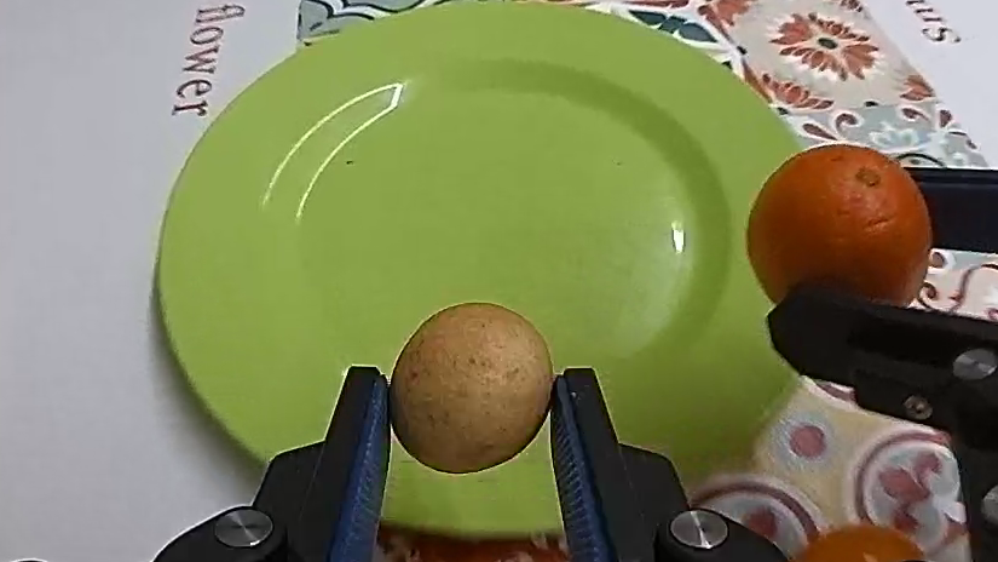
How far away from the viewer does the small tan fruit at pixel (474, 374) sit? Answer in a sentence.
The camera is 0.114 m from the small tan fruit at pixel (474, 374).
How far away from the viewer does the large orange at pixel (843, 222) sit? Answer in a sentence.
The camera is 0.128 m from the large orange at pixel (843, 222).
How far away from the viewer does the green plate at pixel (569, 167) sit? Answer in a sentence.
The camera is 0.264 m from the green plate at pixel (569, 167).
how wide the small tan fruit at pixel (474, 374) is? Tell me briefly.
About 0.026 m.
